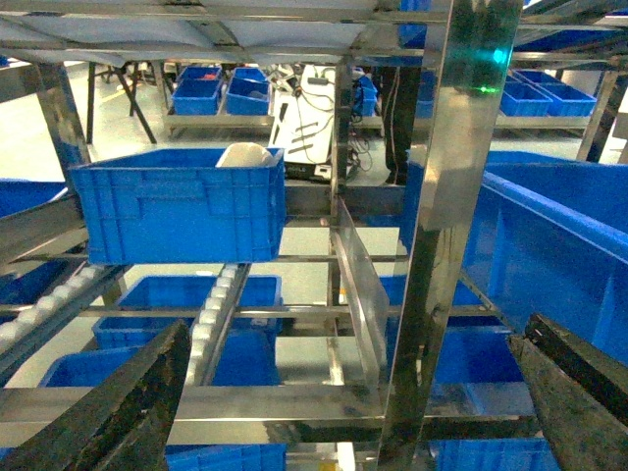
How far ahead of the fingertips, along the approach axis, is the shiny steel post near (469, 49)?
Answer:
15.8 centimetres
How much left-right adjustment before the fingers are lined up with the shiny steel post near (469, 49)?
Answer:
7.0 centimetres to the right
